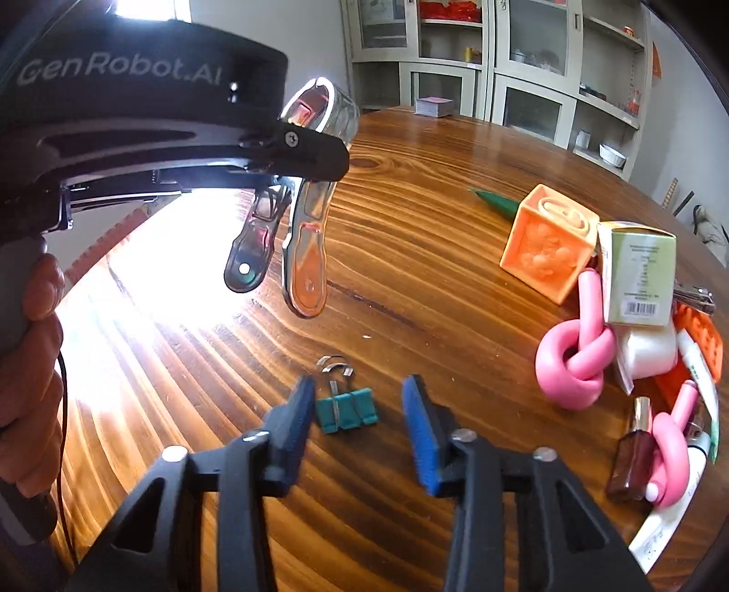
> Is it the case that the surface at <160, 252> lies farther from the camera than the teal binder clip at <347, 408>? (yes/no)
yes
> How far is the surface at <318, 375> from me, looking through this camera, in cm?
roughly 13.0 cm
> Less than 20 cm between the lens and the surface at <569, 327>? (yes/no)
yes
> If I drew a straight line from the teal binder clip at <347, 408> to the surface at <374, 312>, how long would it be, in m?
roughly 0.056 m
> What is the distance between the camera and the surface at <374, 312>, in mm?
roughly 152 mm
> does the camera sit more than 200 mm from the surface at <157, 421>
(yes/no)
no
